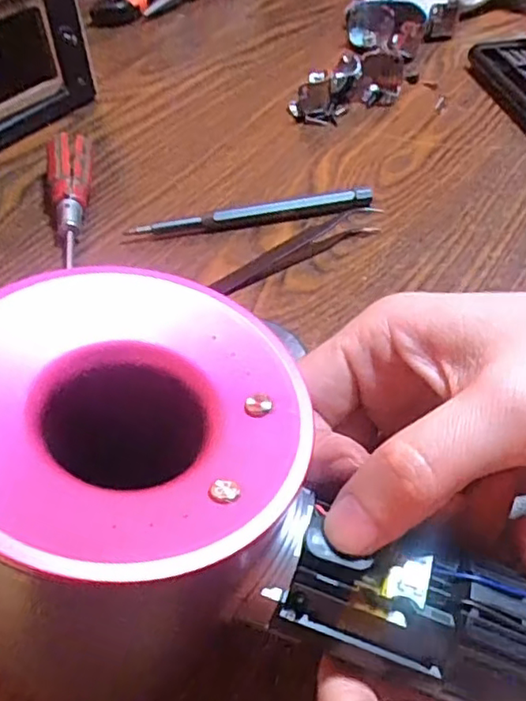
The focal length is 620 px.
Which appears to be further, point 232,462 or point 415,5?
point 415,5

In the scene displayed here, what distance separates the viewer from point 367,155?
399 millimetres

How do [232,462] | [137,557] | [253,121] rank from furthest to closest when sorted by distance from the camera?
[253,121] > [232,462] > [137,557]

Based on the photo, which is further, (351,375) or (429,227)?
(429,227)

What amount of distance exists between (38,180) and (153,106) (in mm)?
119

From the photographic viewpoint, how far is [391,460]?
13.2 centimetres

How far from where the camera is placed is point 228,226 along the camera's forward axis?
345mm

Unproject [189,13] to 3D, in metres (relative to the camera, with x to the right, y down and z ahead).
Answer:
(-0.068, -0.312, 0.583)

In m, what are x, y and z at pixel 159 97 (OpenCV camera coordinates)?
(-0.076, -0.188, 0.466)

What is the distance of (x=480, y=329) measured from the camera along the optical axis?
150 mm

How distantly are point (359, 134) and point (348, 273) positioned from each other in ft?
0.481

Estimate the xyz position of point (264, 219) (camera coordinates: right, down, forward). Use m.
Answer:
(0.001, -0.073, 0.347)

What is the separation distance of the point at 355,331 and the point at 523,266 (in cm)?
18.8

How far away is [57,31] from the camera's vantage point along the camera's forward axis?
1.379 ft

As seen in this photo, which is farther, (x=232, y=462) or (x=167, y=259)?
(x=167, y=259)

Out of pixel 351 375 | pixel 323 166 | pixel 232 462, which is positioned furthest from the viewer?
pixel 323 166

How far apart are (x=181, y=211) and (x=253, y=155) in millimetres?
75

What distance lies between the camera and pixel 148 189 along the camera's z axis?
37.8 centimetres

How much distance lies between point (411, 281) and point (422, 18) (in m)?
0.326

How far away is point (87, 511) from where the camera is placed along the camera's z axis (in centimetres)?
11.2

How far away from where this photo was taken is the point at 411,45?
49.9 centimetres

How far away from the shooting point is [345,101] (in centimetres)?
45.8

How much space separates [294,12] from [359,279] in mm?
363
